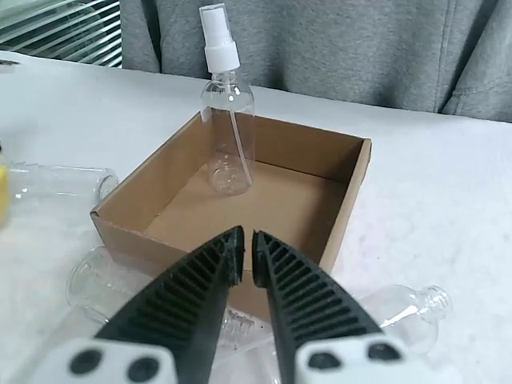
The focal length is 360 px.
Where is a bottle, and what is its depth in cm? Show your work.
Pixel: (226, 96)
Opposite edges: (202, 100), (253, 98)
Size in pixels = √((253 - 202)² + (100 - 98)²) = 51 px
True size ≈ 3.8 cm
Distance from the camera = focal length · true size / size in pixels = 360 · 3.8 / 51 = 26.8 cm
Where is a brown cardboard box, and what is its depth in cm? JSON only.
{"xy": [164, 211], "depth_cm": 29.5}
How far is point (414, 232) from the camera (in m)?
0.279
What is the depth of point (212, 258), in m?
0.124
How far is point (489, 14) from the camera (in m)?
0.336
